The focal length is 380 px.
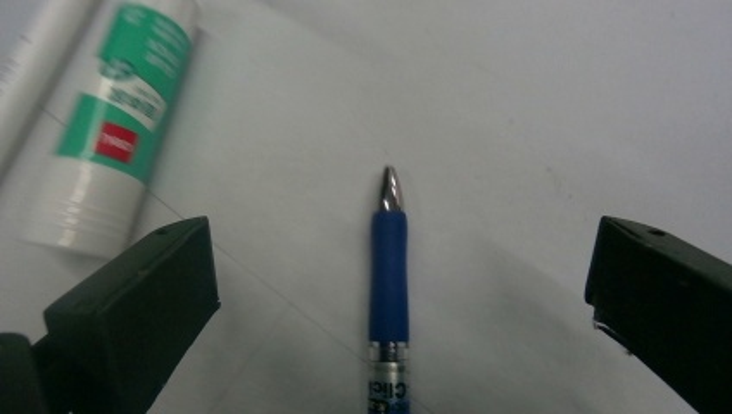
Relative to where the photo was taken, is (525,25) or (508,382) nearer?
(508,382)

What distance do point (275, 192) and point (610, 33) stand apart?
14.2cm

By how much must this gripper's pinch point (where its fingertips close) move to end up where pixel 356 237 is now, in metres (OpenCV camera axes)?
(-0.012, 0.004, 0.012)

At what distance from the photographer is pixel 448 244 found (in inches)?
4.85

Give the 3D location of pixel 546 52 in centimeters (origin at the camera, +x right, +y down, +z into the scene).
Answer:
(7.0, -5.9, 14.4)

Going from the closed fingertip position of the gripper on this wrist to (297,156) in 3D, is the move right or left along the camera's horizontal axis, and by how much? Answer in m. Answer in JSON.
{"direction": "left", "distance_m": 0.033}

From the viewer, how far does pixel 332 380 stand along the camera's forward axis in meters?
0.112

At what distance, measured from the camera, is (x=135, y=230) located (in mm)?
128

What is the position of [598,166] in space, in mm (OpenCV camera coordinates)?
(81, -14, 129)

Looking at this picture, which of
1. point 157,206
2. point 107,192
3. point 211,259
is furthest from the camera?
point 157,206

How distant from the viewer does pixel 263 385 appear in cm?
11.2

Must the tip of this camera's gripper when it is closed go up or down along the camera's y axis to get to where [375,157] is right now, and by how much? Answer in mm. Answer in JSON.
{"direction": "up", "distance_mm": 24}

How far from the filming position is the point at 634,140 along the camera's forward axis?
5.18 inches

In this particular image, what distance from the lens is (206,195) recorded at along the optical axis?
0.131m

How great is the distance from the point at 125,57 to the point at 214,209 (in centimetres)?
5.6

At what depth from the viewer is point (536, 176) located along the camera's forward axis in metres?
0.129

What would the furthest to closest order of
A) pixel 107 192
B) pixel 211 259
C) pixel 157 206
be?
pixel 157 206 > pixel 107 192 > pixel 211 259

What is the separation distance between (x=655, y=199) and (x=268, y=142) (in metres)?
0.135

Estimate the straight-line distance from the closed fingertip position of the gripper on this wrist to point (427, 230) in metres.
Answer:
0.017

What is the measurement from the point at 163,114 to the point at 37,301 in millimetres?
74

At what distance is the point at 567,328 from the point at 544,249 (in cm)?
2.5

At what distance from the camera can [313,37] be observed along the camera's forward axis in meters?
0.149

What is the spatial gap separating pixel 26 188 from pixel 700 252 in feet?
0.644

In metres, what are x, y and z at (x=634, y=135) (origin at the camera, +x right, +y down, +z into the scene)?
(0.095, -0.025, 0.132)

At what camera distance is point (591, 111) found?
0.136 m

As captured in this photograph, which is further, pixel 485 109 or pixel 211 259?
pixel 485 109

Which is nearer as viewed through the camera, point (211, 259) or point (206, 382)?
point (211, 259)
